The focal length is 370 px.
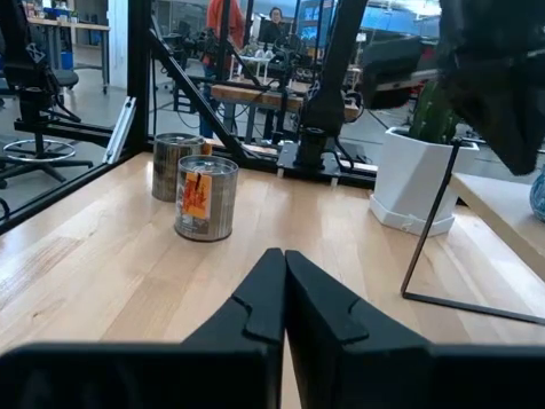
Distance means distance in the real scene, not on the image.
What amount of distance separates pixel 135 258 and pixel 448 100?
0.341 meters

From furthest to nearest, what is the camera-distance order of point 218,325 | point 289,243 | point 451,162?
point 289,243 > point 451,162 > point 218,325

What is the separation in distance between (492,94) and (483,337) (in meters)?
0.246

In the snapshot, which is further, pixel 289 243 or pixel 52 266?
pixel 289 243

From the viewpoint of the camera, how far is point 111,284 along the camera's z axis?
0.359 metres

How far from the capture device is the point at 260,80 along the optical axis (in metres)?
2.156

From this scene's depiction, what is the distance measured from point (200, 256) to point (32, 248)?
0.186 meters

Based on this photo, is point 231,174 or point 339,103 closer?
point 231,174

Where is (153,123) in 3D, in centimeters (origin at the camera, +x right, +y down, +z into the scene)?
(-26.4, -18.1, 80.9)

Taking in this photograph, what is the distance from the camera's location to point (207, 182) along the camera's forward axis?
423mm

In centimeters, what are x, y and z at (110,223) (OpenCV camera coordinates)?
(-21.1, 2.5, 47.0)

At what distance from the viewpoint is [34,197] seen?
501 mm

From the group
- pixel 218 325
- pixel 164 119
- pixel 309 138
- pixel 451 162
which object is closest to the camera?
pixel 218 325

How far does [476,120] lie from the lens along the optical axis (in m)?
0.283

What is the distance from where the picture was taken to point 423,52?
263mm

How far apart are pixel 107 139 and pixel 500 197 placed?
2.379ft

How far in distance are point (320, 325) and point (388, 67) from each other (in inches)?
9.47

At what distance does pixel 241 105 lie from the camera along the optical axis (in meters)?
2.084

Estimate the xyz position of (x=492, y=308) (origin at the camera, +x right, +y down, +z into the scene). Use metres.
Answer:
(0.245, 0.116, 0.424)

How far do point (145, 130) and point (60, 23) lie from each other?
3.665 metres

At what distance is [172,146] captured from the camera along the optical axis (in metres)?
0.524

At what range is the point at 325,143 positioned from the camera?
0.741 m

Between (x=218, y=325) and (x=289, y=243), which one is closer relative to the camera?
(x=218, y=325)
